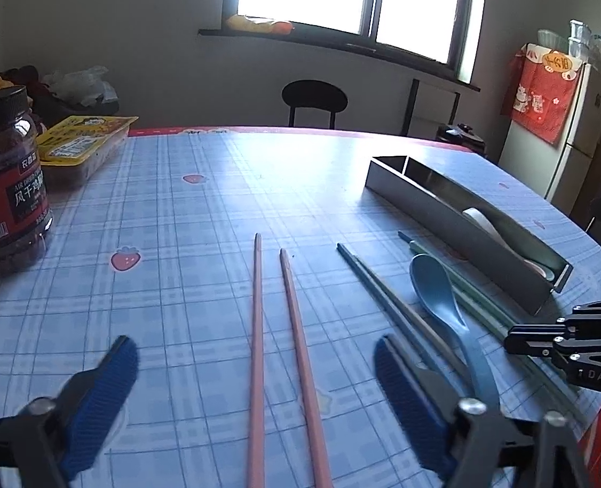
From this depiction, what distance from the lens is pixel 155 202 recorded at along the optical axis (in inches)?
12.08

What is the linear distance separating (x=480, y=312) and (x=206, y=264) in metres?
0.233

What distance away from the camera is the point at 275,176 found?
15.92 inches

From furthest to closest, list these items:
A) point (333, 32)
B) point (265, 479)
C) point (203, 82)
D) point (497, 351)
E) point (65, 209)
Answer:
point (333, 32), point (203, 82), point (65, 209), point (497, 351), point (265, 479)

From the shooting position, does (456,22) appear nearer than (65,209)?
No

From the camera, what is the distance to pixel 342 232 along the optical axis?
319 millimetres

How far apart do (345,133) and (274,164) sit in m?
0.272

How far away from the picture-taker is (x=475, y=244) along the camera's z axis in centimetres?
30.7

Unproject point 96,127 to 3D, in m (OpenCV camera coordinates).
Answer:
(-0.274, -0.164, 0.368)

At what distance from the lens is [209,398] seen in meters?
0.156

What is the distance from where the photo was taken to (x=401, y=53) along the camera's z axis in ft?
4.759

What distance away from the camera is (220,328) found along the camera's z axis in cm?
19.7

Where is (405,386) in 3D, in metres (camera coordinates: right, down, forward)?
(0.033, 0.042, 0.089)

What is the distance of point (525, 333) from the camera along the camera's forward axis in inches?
8.18

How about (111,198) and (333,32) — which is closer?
(111,198)

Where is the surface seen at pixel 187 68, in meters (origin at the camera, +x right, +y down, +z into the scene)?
(-0.399, -0.660, 1.047)

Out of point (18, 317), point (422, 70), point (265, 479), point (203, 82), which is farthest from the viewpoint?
point (422, 70)

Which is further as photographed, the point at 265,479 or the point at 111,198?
the point at 111,198

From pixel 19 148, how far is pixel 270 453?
259mm

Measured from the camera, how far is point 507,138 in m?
1.720

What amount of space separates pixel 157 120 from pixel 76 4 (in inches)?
23.27

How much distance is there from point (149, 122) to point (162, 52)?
0.929 feet

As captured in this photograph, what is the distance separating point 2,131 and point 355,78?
143.3 cm
